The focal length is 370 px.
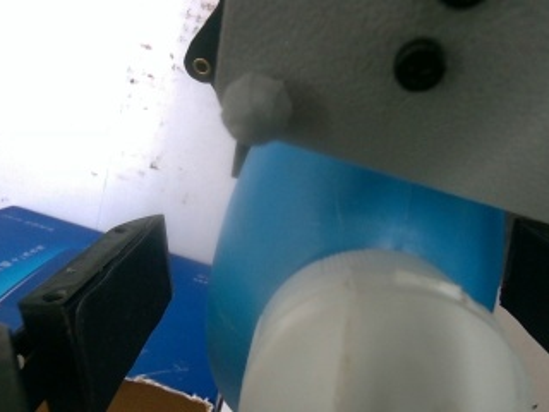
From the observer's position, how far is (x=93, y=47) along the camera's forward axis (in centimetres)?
33.1

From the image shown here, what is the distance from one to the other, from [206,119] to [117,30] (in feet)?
0.34

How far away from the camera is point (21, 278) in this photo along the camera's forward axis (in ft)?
0.89

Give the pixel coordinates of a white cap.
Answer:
(388, 342)

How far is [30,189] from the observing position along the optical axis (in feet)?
1.21

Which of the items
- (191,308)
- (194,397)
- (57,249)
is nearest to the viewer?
(194,397)

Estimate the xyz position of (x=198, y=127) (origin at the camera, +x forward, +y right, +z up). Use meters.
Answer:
(0.341, -0.068, 0.071)

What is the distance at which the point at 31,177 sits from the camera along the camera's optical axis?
36.7 cm

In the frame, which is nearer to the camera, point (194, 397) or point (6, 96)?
point (194, 397)

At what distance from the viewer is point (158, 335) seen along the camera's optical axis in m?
0.25

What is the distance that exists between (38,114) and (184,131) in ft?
0.44

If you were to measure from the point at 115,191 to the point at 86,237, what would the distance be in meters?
0.05

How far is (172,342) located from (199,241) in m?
0.13

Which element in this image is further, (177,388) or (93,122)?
(93,122)

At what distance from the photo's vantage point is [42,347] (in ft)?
0.21

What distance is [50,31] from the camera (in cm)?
33.1

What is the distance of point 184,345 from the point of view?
0.25m

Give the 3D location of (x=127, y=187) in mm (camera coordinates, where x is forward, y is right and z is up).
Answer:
(361, -138, 17)
